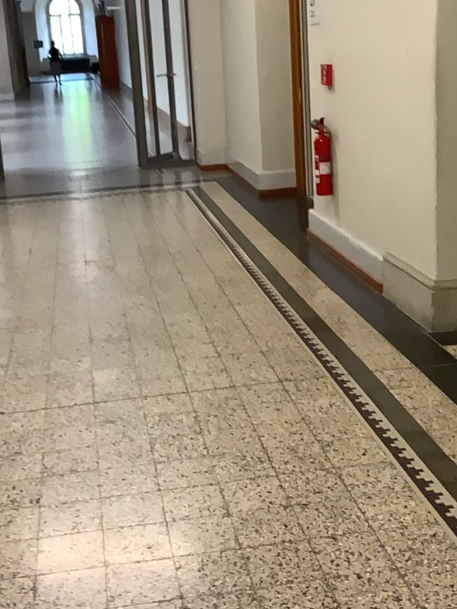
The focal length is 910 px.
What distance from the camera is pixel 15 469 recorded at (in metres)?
3.28

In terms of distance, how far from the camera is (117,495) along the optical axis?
3074mm

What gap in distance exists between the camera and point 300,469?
10.4 ft

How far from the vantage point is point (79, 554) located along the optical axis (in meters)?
2.74

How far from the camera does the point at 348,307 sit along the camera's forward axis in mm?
4868

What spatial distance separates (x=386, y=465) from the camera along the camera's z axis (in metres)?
3.18

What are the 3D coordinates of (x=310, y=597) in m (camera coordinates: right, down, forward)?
(0.21, 0.78, 2.49)

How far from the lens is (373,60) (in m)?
4.90

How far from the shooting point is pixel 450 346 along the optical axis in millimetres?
4296

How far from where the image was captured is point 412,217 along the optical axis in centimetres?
465
